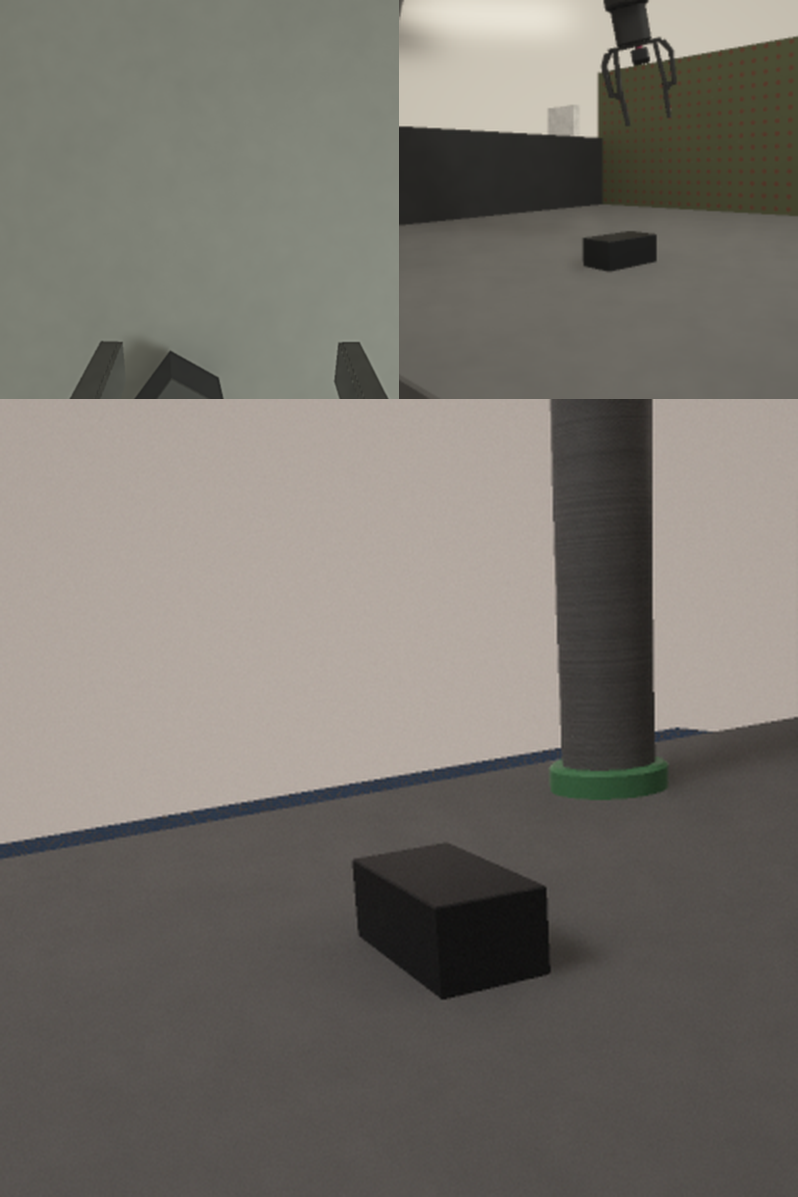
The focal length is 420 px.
Question: Give the depth of the spot at pixel [128, 166] relative to the camera.
1) 32.0 cm
2) 58.2 cm
3) 105.8 cm
Answer: 1

Question: What's the z-distance of the spot at pixel [180, 197] from the camera?
1) 32.8 cm
2) 130.7 cm
3) 82.5 cm
4) 52.0 cm
Answer: 1

Question: Depth estimate for the spot at pixel [82, 197], please.
1) 19.1 cm
2) 32.2 cm
3) 54.1 cm
Answer: 2

Question: how far away is the spot at pixel [359, 176] from the camera in this shot
1) 15.7 cm
2) 7.3 cm
3) 33.8 cm
4) 72.7 cm
Answer: 3

